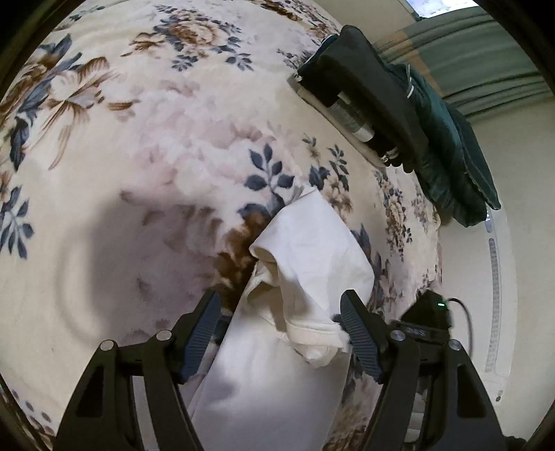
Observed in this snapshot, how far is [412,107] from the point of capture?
0.34 m

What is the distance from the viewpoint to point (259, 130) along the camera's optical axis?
236 millimetres

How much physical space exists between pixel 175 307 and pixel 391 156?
0.44 metres

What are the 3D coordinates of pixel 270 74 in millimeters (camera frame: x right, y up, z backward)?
(-13, 257, -269)

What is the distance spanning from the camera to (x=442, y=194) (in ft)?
2.23

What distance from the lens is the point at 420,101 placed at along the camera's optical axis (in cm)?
47.7

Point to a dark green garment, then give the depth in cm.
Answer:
(451, 146), 52.3 cm

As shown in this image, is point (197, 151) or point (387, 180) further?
point (387, 180)

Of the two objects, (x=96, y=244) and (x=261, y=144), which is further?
(x=261, y=144)

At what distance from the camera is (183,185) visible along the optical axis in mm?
169

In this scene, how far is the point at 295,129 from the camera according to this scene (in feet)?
0.92

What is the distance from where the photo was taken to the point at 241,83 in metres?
0.23

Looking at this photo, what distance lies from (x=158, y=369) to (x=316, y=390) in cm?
24.0

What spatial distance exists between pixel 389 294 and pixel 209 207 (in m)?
0.38

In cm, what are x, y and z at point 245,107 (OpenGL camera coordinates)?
(-4.2, 15.7, -22.7)

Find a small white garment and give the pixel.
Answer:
(312, 264)

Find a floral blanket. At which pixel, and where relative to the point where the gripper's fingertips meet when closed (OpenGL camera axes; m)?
[146,146], offset (-0.115, 0.112, -0.017)

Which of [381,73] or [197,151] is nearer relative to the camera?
[197,151]

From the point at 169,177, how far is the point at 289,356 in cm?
21.2

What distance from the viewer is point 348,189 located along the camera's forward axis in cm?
33.8
